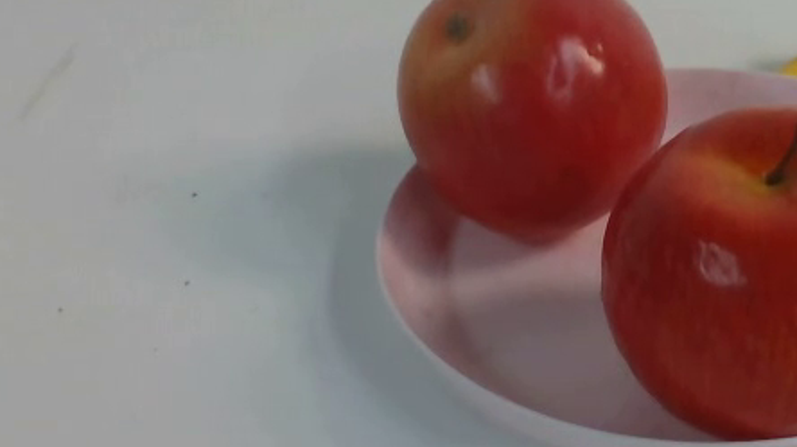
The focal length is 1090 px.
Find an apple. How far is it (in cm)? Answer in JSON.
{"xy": [779, 245], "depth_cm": 23.6}
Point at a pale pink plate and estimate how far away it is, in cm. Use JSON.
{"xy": [505, 316], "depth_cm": 32.6}
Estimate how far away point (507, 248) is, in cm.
34.8
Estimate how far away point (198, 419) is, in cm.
30.7
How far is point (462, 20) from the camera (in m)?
0.30
